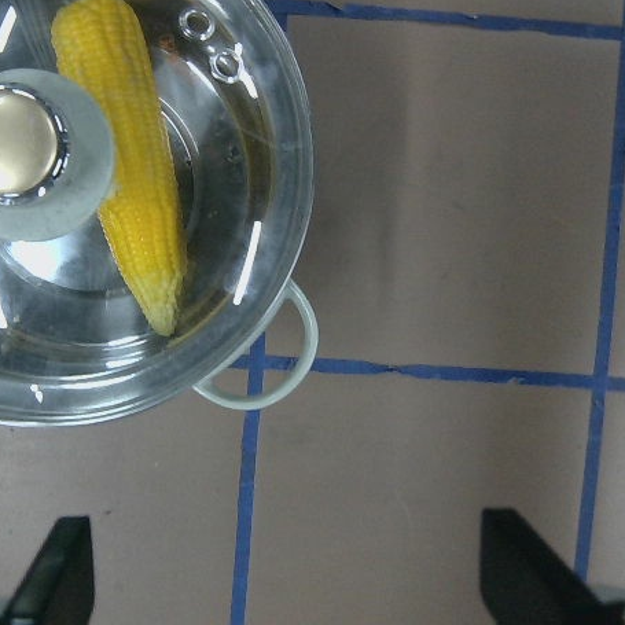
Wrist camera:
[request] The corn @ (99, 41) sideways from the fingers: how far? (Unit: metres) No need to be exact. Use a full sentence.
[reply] The lateral offset of the corn @ (99, 41) from the gripper fingertips is 0.08 m left.
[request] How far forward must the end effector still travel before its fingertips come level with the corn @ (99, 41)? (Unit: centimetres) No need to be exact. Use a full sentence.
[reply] The corn @ (99, 41) lies ahead of the gripper tips, along the gripper axis, by 18 cm.
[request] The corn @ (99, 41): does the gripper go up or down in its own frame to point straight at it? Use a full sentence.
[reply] In the end effector's frame, the vertical direction toward the corn @ (99, 41) is up.
